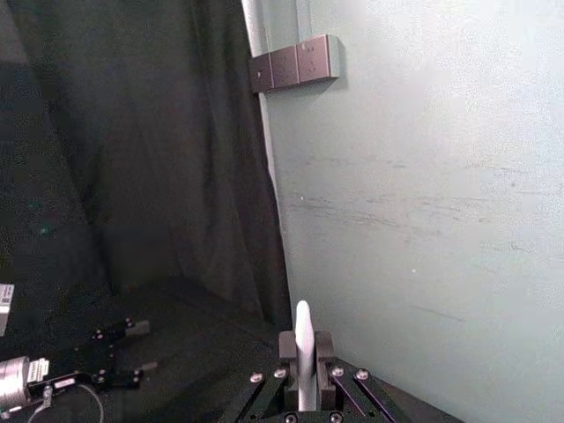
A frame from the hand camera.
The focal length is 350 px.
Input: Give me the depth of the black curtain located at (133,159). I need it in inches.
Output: 34.5
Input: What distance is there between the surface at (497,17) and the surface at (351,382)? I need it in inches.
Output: 25.6
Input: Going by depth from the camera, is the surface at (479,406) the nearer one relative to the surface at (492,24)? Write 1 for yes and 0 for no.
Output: 0
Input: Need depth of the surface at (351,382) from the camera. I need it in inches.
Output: 5.1
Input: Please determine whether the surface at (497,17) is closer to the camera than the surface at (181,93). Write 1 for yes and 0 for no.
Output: 1
